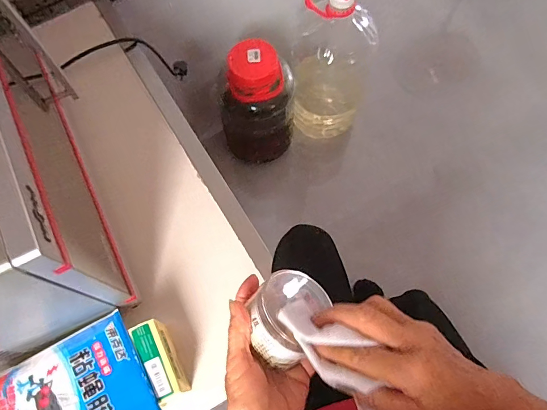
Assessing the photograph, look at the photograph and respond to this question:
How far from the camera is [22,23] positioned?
0.54 metres

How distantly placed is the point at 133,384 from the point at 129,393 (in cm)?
1.2

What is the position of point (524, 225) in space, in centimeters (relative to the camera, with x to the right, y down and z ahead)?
(79.9, 7.2, 127.3)

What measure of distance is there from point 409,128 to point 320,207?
382mm

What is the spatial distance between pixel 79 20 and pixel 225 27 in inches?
17.74

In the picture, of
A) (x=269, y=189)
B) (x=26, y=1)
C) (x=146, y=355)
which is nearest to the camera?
(x=146, y=355)

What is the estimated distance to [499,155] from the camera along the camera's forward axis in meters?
1.30

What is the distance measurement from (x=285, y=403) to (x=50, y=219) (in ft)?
0.91

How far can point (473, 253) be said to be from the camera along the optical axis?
4.250 feet

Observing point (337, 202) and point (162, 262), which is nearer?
point (162, 262)

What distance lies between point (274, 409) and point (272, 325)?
0.07 metres

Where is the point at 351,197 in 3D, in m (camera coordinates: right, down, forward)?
(0.264, -0.021, 1.356)

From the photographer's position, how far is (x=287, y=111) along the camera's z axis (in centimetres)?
113.0

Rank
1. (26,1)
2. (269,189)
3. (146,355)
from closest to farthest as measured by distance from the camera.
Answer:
(146,355), (26,1), (269,189)

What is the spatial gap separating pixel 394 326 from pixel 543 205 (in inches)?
48.87

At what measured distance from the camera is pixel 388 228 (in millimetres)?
1325

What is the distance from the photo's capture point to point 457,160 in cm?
130.7

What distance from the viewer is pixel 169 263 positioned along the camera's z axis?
612 millimetres

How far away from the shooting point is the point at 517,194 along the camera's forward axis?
1283 mm

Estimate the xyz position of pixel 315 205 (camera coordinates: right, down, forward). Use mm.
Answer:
(141, 6, 1343)

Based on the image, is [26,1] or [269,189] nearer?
[26,1]

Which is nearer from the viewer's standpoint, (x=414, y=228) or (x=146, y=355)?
(x=146, y=355)

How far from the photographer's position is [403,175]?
1327 millimetres
